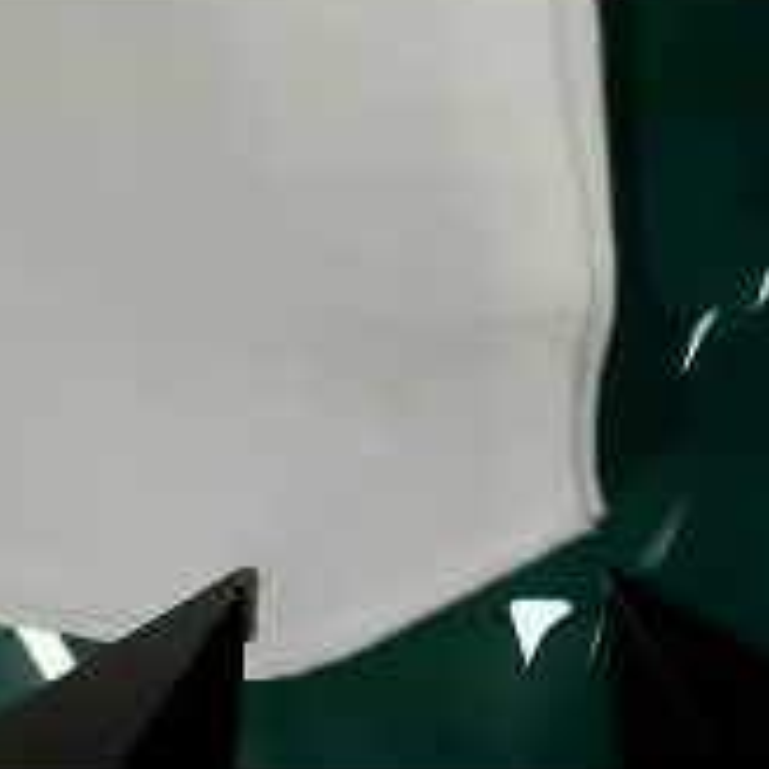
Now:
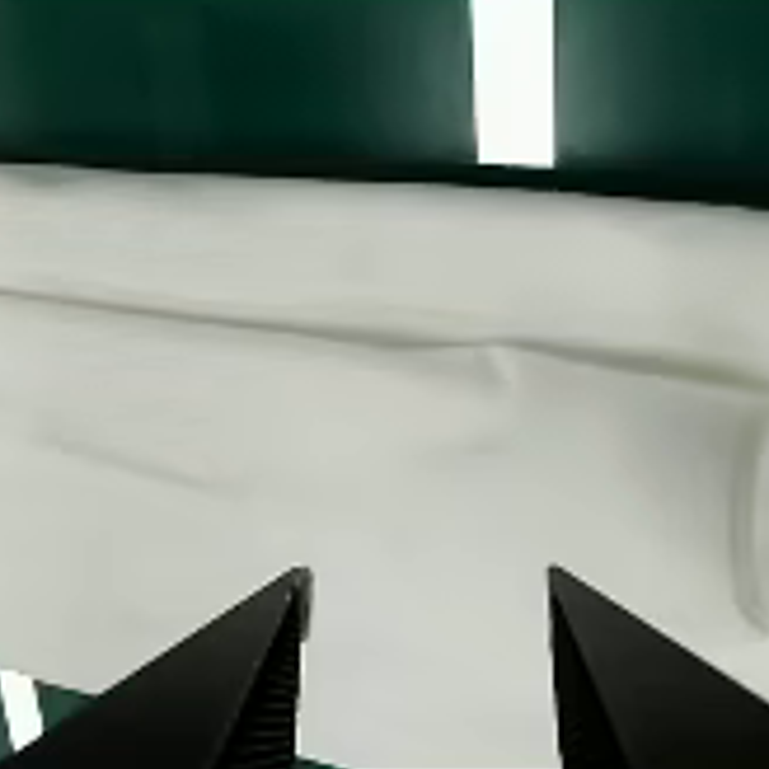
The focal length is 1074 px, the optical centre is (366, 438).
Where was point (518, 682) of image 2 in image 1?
out of view
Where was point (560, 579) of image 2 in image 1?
on the gripper
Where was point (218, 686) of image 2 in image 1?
on the gripper
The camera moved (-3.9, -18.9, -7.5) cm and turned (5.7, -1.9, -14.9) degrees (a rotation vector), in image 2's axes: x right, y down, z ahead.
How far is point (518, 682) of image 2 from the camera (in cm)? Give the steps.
Same point in image 1: out of view, so can't triangulate
Depth by eye ~ 26.9 cm
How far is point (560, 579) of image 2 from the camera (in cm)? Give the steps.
Same point in image 1: it moves with the camera, so can't triangulate
Depth by eye ~ 16.0 cm
